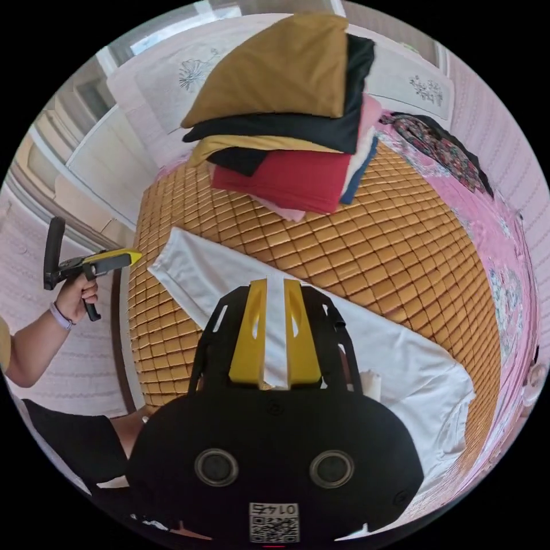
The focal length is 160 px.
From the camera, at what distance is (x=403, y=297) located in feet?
0.781

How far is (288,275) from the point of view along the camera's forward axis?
282mm

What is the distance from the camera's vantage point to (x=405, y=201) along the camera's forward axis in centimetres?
31.2

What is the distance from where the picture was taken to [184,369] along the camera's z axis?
254 millimetres

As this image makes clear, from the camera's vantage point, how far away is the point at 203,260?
0.320 metres

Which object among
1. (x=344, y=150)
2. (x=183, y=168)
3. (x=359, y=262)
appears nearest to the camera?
(x=344, y=150)

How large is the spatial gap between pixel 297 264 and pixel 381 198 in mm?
280

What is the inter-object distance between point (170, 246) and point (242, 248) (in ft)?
0.666

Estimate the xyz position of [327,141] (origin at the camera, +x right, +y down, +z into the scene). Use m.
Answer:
(0.081, -0.208, 0.192)

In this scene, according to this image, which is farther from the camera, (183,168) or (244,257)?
(183,168)

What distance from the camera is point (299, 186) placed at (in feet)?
0.831

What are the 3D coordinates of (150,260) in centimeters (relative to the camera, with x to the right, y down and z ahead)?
(-33.7, -4.1, 35.8)

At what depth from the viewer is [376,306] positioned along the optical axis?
243 mm

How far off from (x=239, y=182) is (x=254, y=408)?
0.335 metres

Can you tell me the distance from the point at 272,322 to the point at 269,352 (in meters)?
0.051

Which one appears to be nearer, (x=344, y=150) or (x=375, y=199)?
(x=344, y=150)

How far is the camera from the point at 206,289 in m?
0.299

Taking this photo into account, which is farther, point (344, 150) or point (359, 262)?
point (359, 262)

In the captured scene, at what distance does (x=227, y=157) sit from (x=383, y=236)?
1.137 ft

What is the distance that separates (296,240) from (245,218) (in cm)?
12.8

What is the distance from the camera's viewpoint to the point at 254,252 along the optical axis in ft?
1.023

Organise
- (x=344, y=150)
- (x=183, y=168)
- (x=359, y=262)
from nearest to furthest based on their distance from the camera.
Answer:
(x=344, y=150) < (x=359, y=262) < (x=183, y=168)

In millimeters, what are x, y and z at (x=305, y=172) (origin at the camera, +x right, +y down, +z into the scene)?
(53, -178, 245)
